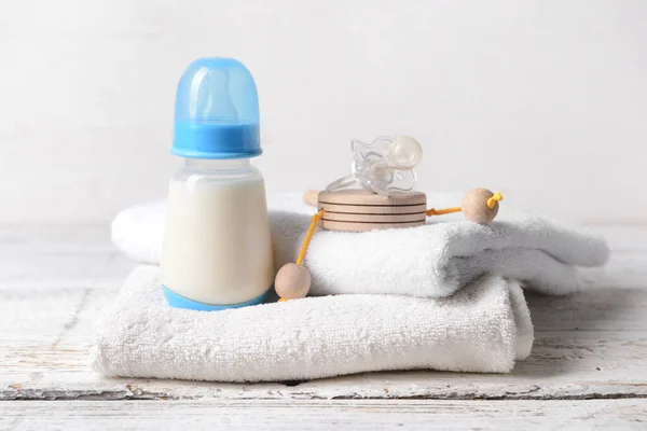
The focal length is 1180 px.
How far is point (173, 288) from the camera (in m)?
0.653
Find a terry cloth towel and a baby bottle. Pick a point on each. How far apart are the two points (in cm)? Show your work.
Terry cloth towel: pixel (405, 250), depth ≈ 63.3 cm
Baby bottle: pixel (217, 194), depth ≈ 64.2 cm
Offset across the image ≈ 10.6 cm
Depth offset = 64.2 − 63.3 = 0.9 cm
Distance = √(offset across the image² + depth offset²) = √(10.6² + 0.9²) = 10.6 cm
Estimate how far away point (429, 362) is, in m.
0.609
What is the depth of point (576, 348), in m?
0.654
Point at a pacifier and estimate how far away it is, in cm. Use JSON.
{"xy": [383, 166], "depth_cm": 69.2}
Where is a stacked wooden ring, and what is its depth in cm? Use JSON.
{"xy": [371, 210], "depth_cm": 67.1}
